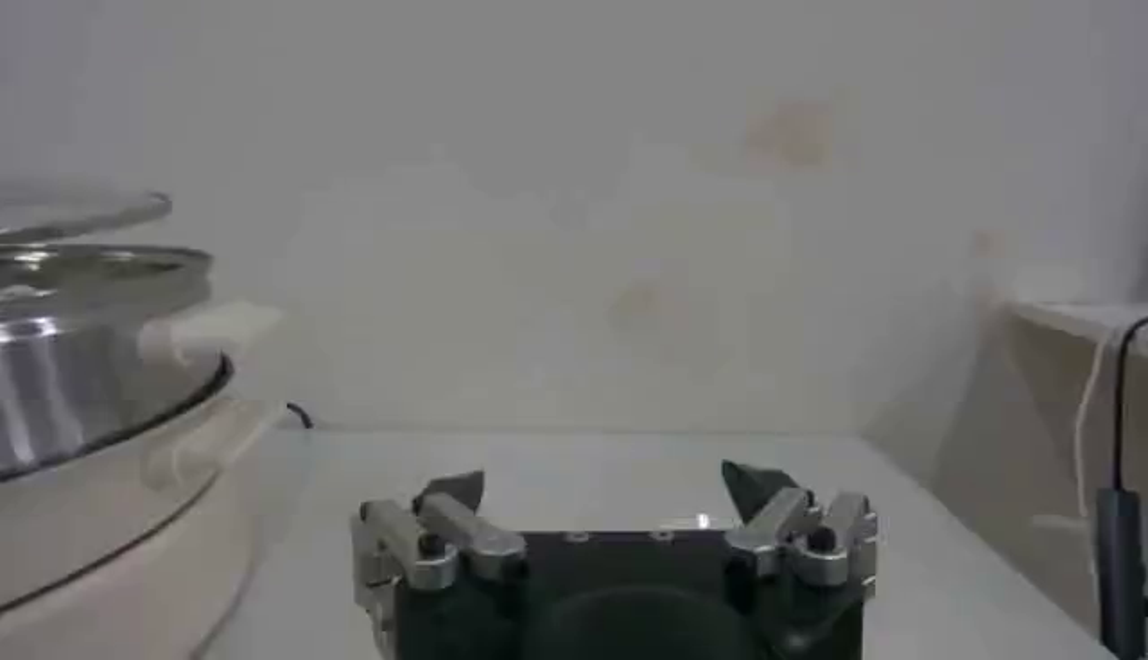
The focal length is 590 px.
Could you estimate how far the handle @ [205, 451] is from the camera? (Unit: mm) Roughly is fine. 297
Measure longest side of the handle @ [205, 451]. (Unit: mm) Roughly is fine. 76
